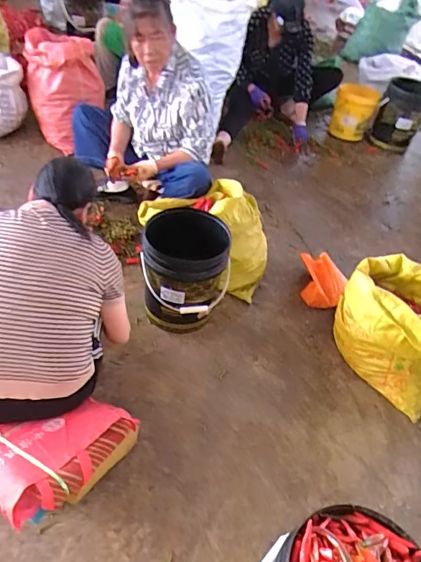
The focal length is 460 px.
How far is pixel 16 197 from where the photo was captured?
6.816 ft

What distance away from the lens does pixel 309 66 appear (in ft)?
8.47

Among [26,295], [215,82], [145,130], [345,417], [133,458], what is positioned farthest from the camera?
[215,82]

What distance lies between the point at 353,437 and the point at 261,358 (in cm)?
40.5

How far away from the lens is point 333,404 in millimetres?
1545

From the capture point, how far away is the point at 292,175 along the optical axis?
2.53 m

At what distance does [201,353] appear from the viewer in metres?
1.64

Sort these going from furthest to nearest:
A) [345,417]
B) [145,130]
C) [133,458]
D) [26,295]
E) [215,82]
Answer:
[215,82], [145,130], [345,417], [133,458], [26,295]

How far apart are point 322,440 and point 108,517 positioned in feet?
2.25

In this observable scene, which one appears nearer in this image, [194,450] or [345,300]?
[194,450]

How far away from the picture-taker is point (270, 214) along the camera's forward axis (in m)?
2.32

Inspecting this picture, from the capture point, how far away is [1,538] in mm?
1094

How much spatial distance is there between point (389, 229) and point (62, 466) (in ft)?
6.16

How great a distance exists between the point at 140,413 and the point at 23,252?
62.7cm

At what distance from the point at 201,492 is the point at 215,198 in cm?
105.3

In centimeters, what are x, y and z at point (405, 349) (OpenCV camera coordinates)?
(60.4, 21.7, 144.7)

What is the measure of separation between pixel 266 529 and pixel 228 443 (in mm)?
272

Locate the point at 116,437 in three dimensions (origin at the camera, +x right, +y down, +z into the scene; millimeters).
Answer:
(-243, 408, 1149)

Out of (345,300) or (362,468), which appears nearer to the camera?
(362,468)

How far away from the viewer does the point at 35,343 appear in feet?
3.84

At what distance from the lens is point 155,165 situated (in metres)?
1.87

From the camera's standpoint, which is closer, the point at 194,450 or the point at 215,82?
the point at 194,450

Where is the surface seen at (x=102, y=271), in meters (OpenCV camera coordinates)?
(-0.289, -0.022, 1.209)
